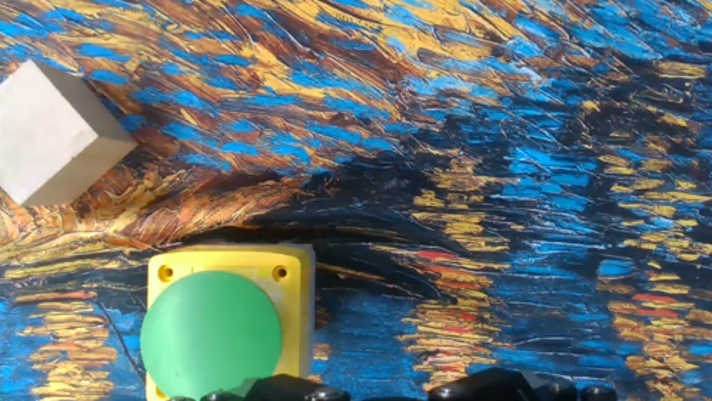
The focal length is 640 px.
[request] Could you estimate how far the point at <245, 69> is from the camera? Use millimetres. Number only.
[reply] 428
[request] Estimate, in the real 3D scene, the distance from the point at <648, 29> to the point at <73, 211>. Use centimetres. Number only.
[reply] 39.2
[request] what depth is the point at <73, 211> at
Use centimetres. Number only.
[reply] 43.1
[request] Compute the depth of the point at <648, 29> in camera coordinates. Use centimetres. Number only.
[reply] 41.3
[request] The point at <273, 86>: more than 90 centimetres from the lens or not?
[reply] No
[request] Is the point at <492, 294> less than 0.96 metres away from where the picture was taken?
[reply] Yes
